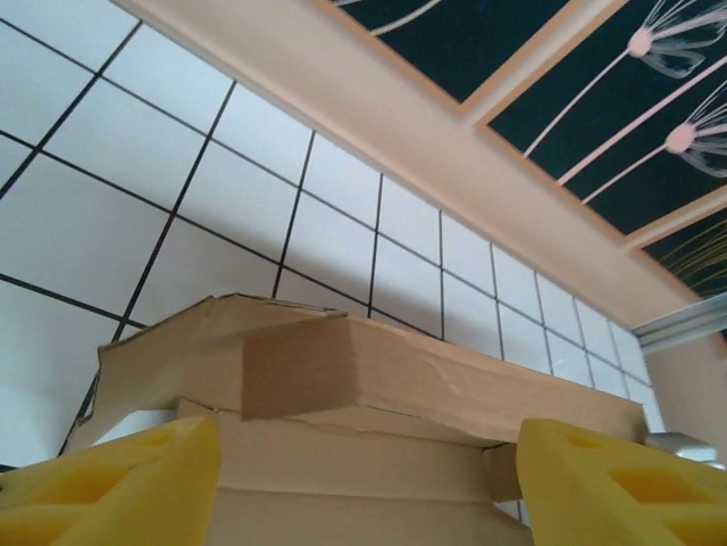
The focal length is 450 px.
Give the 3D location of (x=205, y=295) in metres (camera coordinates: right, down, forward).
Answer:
(-0.121, 0.015, 0.347)

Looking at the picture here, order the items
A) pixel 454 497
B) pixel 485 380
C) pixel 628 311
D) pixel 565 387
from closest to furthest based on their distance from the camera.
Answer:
pixel 485 380 → pixel 565 387 → pixel 454 497 → pixel 628 311

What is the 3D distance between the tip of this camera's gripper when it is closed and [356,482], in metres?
0.287

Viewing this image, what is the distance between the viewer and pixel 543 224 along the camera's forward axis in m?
0.665

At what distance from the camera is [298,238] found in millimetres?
432

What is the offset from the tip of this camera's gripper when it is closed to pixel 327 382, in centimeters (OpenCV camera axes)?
(-1.6, 1.1, 9.5)

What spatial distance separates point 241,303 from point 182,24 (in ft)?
1.345

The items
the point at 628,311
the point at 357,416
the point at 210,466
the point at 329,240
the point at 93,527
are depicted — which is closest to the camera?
the point at 93,527

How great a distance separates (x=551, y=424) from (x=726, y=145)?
637 millimetres

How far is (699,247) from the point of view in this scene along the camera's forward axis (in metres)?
0.680

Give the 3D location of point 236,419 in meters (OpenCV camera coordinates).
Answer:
(-0.087, 0.100, 0.314)

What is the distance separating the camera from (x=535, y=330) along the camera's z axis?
2.024 ft

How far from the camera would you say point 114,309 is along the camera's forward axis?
11.88 inches

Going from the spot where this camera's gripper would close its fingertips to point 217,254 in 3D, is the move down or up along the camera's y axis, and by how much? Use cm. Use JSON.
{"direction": "up", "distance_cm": 5.2}

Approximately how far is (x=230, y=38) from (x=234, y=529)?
1.522ft

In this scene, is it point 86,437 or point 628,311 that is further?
point 628,311

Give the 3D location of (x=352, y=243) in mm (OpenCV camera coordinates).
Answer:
(-9, -33, 474)

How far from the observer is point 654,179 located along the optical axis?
0.587 meters

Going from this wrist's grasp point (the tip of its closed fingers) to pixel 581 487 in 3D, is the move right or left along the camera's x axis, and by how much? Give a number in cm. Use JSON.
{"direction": "right", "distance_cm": 3.3}

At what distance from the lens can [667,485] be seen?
0.070m

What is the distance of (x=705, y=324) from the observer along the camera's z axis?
0.785 m

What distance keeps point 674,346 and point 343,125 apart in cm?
73.3

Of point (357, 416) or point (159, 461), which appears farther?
point (357, 416)

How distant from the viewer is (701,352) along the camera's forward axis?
78.8cm

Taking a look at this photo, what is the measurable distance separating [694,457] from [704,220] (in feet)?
1.579

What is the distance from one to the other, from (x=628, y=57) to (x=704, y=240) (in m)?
0.357

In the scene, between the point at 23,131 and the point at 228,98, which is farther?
the point at 228,98
